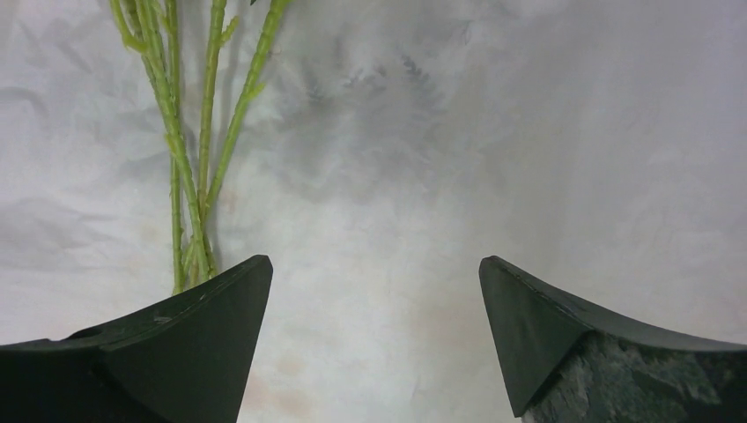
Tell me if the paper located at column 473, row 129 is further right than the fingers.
Yep.
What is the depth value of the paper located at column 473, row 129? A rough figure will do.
~194 millimetres.
